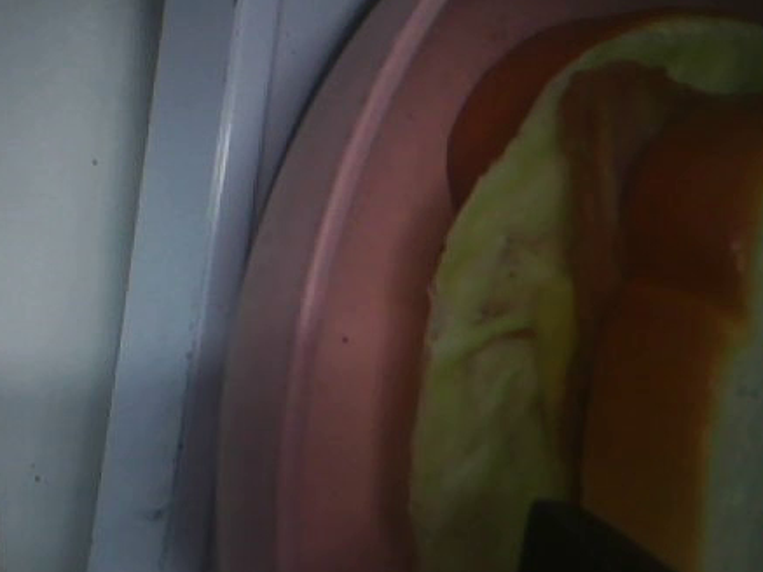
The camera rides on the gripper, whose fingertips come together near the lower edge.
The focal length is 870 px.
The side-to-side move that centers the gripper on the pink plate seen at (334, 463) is 1.3 centimetres to the right.
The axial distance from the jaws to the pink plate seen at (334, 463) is 2.4 centimetres.
